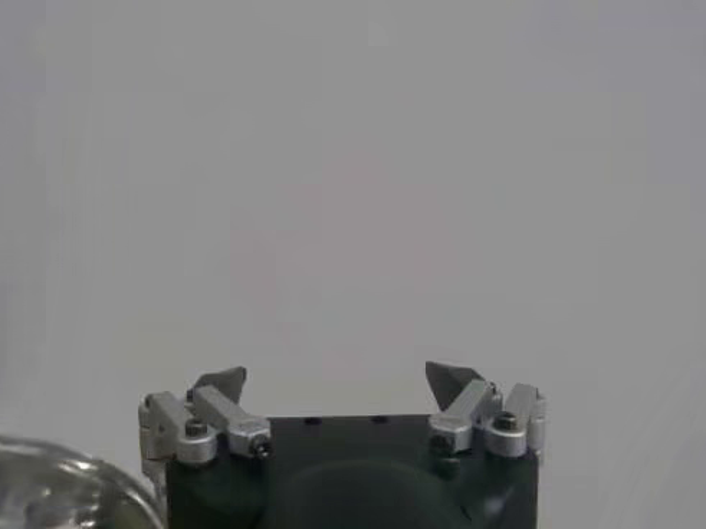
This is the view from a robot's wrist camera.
Input: How far back from the lens is the spot at (135, 186)? Use mm. Just the number.
Output: 668
Input: Say the depth of the spot at (384, 22). Use mm. Just the number.
Output: 547
Input: Which is further off, the spot at (328, 282) or the spot at (76, 79)?
Output: spot at (76, 79)
Input: From where this photo was taken, how far away is the spot at (121, 164)? Use mm. Just the number.
Output: 685
Input: What's the distance to the spot at (180, 312) from the camera position? Use mm. Just the number.
Output: 613
Input: What's the distance between the spot at (76, 79) and the spot at (135, 186)? Use mm. Just the number.
Output: 247
